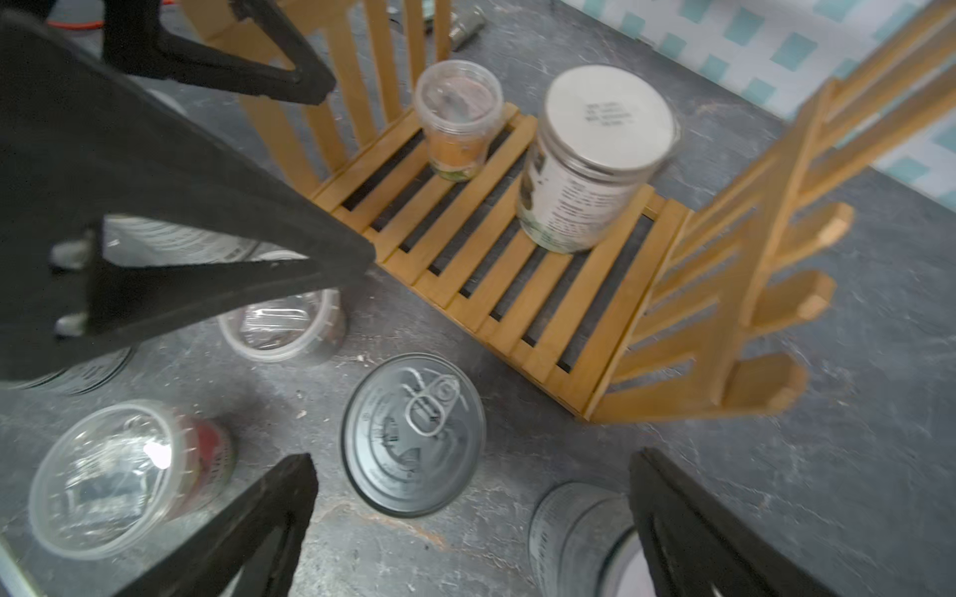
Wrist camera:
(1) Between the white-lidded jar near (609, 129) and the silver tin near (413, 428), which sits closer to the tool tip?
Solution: the silver tin
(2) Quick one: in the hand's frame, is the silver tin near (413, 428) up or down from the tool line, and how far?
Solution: down by 5.2 cm
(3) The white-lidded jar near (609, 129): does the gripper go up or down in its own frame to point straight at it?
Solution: up
